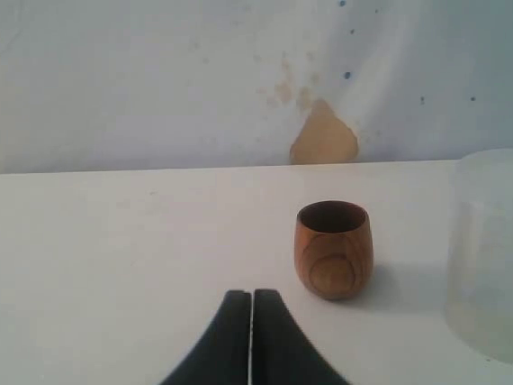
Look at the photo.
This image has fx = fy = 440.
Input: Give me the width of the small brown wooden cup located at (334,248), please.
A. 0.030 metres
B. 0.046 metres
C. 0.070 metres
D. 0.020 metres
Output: C
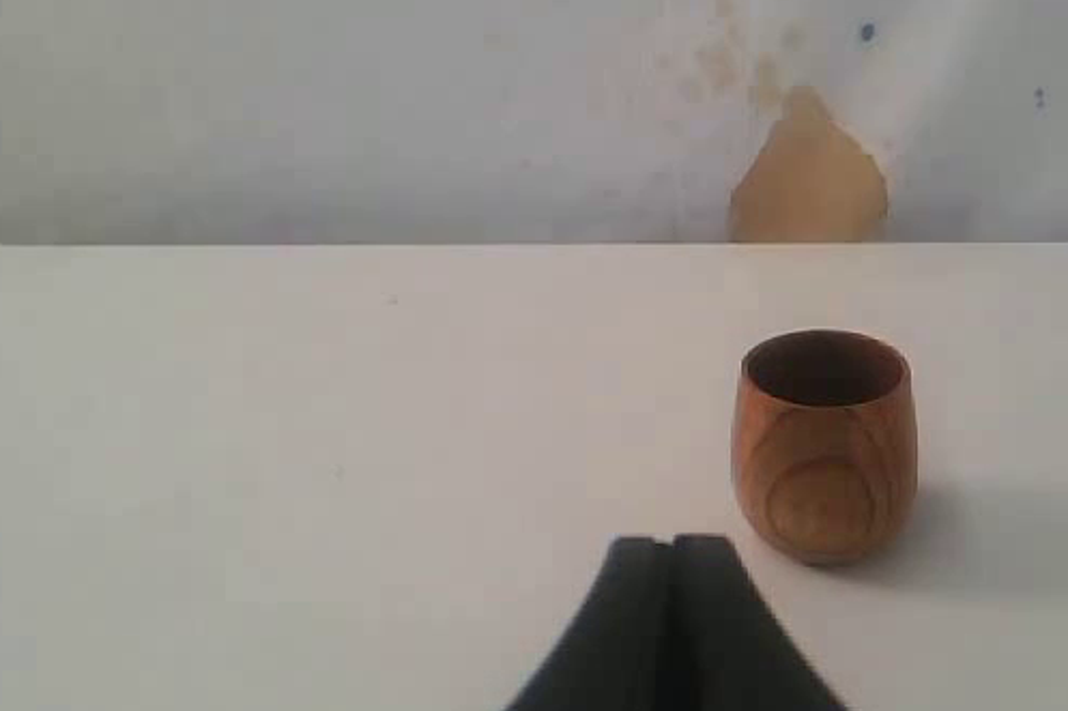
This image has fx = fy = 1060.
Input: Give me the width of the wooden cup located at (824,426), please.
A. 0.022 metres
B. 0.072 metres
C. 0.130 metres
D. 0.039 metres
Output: B
